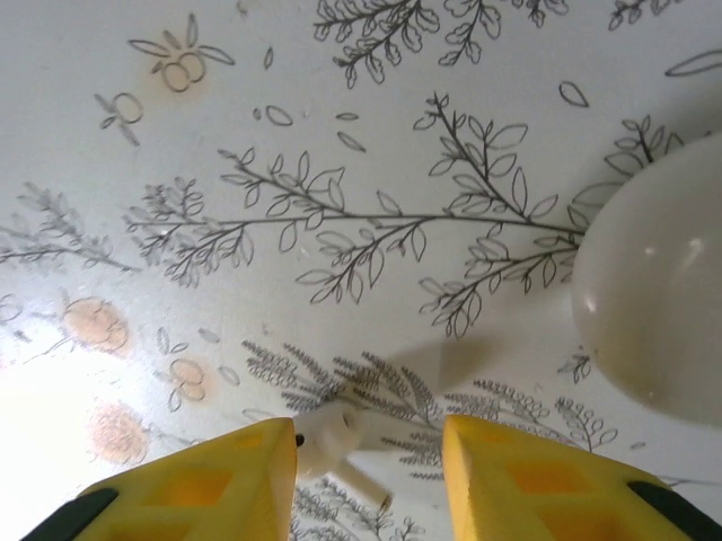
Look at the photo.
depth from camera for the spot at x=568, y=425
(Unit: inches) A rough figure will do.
4
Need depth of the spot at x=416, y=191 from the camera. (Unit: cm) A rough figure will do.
8
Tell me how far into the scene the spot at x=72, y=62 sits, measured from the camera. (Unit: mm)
83
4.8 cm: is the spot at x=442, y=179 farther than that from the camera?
yep
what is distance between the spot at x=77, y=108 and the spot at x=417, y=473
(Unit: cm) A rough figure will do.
11
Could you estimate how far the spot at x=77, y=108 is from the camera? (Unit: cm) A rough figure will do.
9
